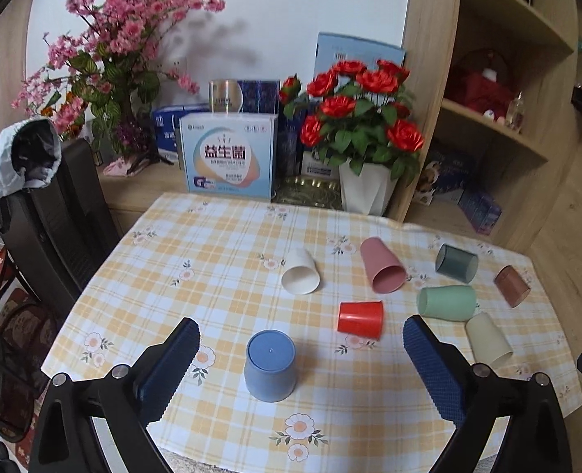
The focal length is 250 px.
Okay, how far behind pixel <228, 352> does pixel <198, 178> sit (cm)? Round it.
37
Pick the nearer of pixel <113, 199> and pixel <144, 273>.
pixel <144, 273>
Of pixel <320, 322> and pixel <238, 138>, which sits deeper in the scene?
pixel <238, 138>
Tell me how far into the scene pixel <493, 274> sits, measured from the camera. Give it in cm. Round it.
51
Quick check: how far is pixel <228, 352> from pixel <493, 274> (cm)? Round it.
66
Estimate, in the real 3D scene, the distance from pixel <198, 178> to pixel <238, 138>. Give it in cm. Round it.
18
